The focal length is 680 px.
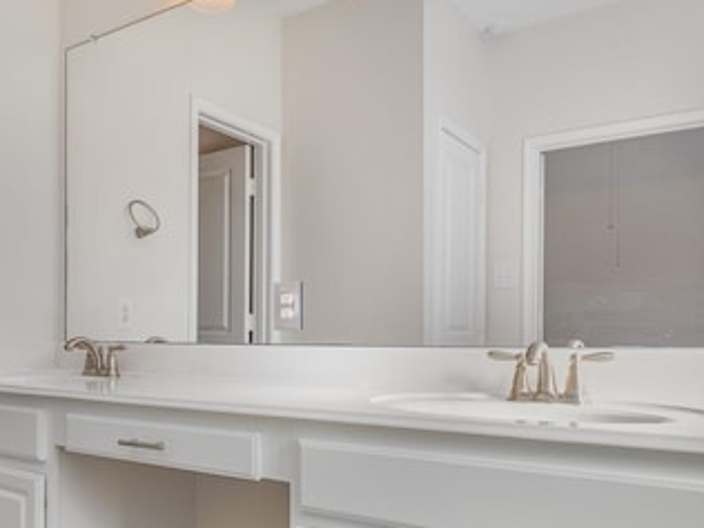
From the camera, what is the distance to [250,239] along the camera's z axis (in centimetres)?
194

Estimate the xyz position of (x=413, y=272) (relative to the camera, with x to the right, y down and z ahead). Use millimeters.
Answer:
(137, 28, 1669)

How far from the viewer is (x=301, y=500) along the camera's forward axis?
113cm

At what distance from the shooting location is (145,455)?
1.31 metres

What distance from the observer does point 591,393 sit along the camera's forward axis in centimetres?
142

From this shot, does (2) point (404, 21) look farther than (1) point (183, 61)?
No

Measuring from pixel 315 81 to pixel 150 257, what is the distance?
29.4 inches

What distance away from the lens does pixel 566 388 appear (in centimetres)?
139

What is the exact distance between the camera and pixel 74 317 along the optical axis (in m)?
2.24

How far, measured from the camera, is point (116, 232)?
2.19 metres

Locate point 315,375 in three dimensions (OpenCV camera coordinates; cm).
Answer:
(-10, 29, 174)

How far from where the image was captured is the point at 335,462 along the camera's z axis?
111 centimetres

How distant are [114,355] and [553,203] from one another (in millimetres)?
1363

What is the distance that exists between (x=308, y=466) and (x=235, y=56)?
52.1 inches

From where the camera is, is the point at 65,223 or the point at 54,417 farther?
the point at 65,223

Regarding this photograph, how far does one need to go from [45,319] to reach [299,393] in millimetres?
1209

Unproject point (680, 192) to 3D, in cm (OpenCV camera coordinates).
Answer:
(61, -12, 142)

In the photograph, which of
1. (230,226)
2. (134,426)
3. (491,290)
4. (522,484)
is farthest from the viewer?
(230,226)

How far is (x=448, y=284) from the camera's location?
5.30 feet

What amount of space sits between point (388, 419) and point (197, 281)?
43.2 inches

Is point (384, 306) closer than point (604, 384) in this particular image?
No

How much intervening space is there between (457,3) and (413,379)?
88 cm

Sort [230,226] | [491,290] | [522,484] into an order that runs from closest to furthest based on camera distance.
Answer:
[522,484] < [491,290] < [230,226]
